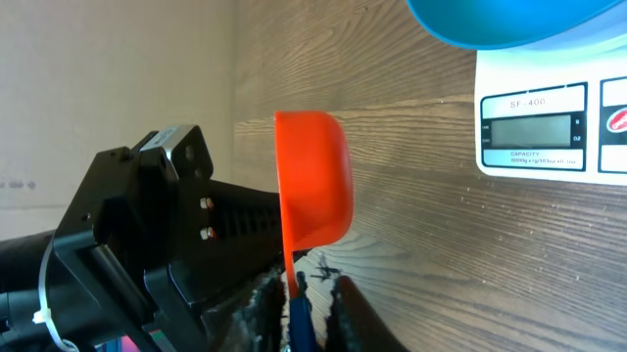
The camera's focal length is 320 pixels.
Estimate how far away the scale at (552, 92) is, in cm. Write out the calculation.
Real span ≈ 8.6 cm
Edge pixels: (551, 50), (551, 179)
Span in the image = 179 − 50 = 129 px
Depth = focal length × real span ÷ span in the image = 320 × 8.6 ÷ 129 = 21.3 cm
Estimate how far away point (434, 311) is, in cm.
31.4
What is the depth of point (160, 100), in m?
0.768
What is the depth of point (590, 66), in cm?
19.1
